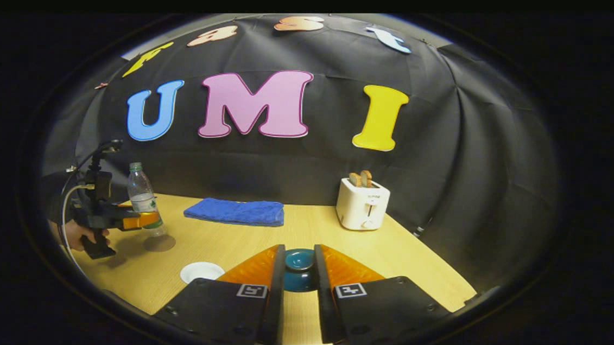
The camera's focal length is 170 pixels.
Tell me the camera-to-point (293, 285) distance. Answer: It's about 3.7 in away.
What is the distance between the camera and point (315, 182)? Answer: Point (315, 182) sits about 22.5 in away.
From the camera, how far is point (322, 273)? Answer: It's 3.3 in away.
